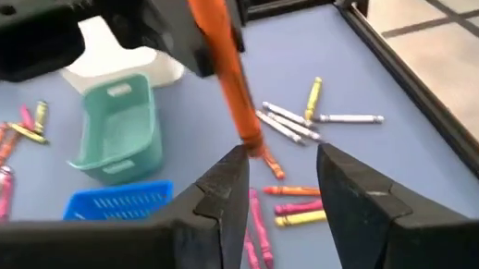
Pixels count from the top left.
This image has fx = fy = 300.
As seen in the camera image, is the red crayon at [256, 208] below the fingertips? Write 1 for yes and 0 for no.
1.

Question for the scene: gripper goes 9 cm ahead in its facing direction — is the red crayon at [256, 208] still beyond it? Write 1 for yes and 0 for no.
1

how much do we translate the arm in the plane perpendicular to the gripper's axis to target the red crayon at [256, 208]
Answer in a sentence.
The gripper is lined up with the red crayon at [256, 208] once it moves 1 cm to the left and 16 cm down.

